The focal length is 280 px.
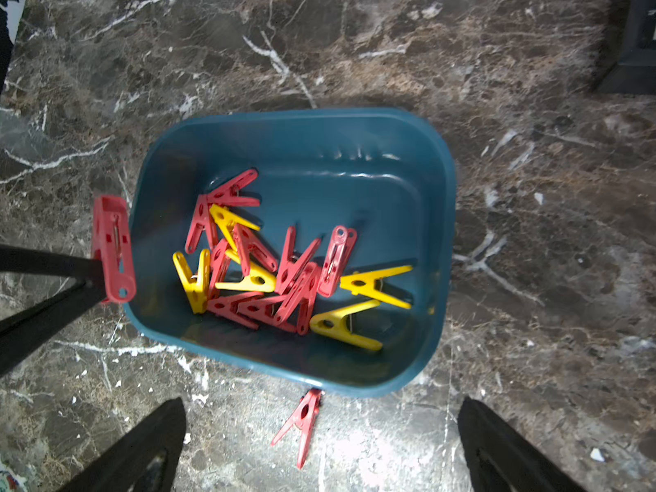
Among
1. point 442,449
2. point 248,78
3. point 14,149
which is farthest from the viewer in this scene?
point 14,149

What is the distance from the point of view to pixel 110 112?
0.355 m

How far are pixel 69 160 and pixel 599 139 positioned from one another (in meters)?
0.565

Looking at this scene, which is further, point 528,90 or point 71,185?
point 71,185

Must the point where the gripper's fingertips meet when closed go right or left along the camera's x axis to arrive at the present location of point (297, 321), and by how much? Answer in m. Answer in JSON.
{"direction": "left", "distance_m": 0.024}

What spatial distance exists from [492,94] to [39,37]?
2.138 feet

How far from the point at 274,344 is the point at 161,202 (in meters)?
0.154

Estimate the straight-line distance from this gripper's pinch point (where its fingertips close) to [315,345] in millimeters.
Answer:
127

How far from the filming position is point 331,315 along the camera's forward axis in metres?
0.217

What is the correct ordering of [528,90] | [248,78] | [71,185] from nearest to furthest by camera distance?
[528,90] → [248,78] → [71,185]

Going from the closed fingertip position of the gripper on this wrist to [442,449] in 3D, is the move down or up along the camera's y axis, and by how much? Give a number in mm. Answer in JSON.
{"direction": "down", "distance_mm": 83}

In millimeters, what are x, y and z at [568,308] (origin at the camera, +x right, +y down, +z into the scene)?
(162, 39, 190)

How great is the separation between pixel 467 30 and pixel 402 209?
0.500 feet

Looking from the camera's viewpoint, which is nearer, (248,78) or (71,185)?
(248,78)

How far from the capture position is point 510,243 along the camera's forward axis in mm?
206

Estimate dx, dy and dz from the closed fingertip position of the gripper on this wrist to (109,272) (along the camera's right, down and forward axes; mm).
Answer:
(-111, -40, 45)

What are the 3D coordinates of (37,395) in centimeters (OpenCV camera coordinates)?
(-35.1, 16.8, 31.7)

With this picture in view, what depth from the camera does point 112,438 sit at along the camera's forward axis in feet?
0.912

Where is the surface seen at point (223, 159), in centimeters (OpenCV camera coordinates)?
(-10.0, -7.6, 26.1)

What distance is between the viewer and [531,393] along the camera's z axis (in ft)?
0.618

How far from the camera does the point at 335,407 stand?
222mm

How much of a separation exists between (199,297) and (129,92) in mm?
283

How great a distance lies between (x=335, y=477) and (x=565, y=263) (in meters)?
0.224

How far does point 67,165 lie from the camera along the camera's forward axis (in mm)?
364

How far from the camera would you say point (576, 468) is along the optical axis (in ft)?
0.576

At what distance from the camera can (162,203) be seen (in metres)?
0.244
